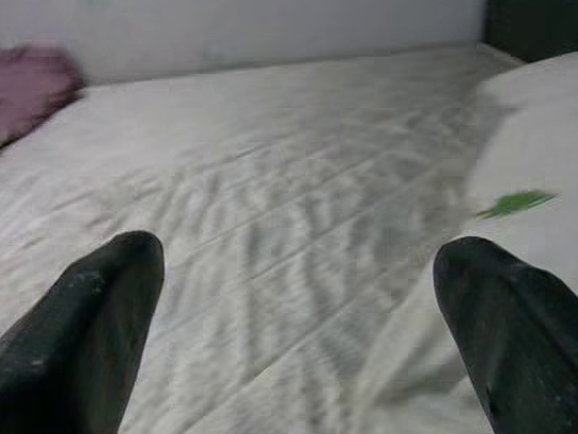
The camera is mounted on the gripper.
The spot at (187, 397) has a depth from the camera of 350 millimeters.
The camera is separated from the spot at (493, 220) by 324 millimeters.
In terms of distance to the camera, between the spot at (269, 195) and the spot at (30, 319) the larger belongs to the spot at (269, 195).
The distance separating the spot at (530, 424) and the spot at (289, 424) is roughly 285 millimeters.
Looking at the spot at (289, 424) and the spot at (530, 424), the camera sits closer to the spot at (530, 424).
